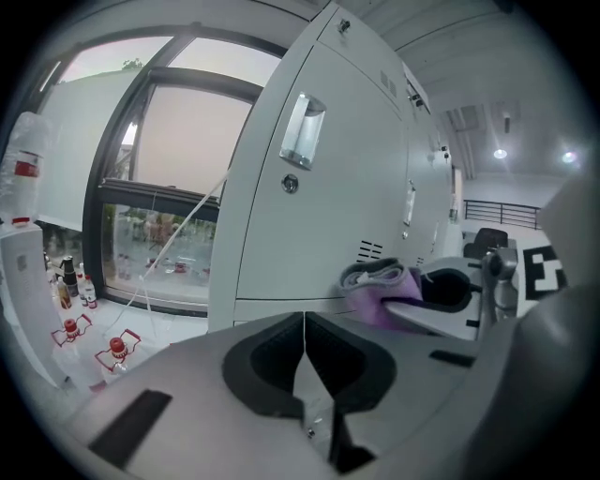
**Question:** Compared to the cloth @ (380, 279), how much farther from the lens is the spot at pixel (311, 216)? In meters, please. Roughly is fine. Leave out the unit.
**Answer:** 0.04

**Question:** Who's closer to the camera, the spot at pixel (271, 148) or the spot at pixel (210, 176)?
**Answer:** spot at pixel (271, 148)

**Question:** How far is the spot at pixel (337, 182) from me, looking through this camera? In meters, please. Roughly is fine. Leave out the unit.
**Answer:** 0.18

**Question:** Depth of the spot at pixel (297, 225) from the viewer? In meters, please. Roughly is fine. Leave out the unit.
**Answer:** 0.16

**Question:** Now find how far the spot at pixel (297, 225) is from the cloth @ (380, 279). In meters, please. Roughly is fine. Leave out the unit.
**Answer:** 0.11

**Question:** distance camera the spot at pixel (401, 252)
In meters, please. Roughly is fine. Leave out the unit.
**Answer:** 0.29

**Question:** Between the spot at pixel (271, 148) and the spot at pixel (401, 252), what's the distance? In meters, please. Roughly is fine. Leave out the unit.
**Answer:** 0.34

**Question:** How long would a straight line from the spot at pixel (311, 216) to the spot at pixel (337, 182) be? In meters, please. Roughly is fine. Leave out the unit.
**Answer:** 0.06

